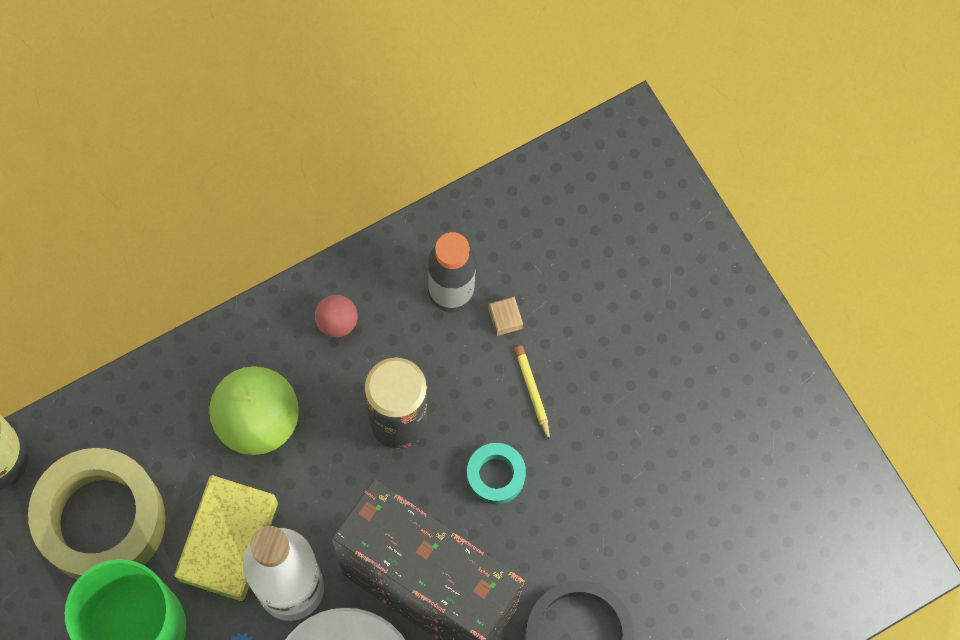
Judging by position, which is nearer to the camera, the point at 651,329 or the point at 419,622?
the point at 419,622

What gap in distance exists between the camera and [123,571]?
1624 millimetres

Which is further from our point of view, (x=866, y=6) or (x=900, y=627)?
(x=866, y=6)

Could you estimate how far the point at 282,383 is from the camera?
1681mm

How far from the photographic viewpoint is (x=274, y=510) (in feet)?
5.556

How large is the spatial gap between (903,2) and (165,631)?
1503 millimetres

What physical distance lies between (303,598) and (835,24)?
1.344 meters

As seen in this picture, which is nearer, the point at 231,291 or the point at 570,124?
the point at 570,124

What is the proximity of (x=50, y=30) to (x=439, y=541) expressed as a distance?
1.311 m

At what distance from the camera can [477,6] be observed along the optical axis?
2571mm

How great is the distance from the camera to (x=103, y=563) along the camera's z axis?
1581 mm

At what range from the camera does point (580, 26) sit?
2.566m

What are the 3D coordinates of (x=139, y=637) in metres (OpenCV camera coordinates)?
(-0.305, 0.284, 1.668)

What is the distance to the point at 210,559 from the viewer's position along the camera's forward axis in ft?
5.432

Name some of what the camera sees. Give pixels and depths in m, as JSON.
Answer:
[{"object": "bottle", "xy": [451, 273], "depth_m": 1.668}, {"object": "ball", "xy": [336, 316], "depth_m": 1.720}]

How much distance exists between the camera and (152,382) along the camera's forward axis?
5.705 ft

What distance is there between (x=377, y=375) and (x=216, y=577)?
236 mm

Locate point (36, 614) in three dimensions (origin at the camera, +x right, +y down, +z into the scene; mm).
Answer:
(-399, 265, 1675)
